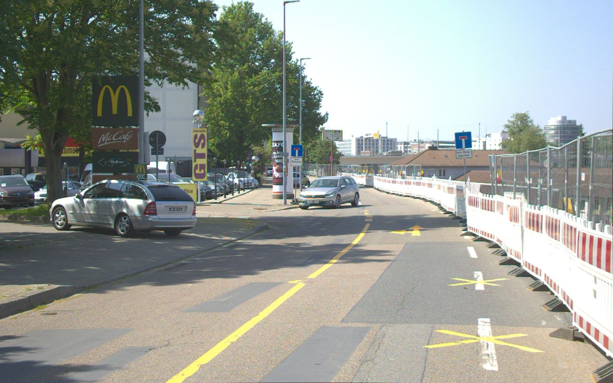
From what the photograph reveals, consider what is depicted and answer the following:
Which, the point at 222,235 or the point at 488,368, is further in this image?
the point at 222,235

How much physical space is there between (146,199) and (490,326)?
16386mm

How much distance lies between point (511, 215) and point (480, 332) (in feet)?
35.8

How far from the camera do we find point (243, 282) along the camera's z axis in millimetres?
16102

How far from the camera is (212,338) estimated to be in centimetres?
1059

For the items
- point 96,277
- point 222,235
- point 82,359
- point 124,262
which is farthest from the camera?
point 222,235

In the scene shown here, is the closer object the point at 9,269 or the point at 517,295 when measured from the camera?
the point at 517,295

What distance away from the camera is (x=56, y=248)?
885 inches

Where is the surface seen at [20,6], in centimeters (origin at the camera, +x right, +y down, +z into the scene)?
(-671, -426, 2588)

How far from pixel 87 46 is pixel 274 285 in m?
18.6

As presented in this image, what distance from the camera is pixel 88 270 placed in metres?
17.8

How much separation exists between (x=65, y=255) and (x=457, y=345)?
12.0 m

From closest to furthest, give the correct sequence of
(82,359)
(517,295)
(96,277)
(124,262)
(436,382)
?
(436,382), (82,359), (517,295), (96,277), (124,262)

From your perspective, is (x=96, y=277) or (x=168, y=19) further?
(x=168, y=19)

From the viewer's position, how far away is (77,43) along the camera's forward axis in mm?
31279

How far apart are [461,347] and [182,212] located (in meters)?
17.1

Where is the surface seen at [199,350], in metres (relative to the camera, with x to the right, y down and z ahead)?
(-0.94, 1.45, 9.81)

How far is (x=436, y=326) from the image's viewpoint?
11.1 meters

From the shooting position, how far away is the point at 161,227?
2629 centimetres

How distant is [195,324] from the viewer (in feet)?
38.1

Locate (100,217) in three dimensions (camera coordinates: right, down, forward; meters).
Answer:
(-5.22, 0.75, 28.02)

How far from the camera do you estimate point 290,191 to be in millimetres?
63306

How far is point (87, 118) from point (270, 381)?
27574 mm
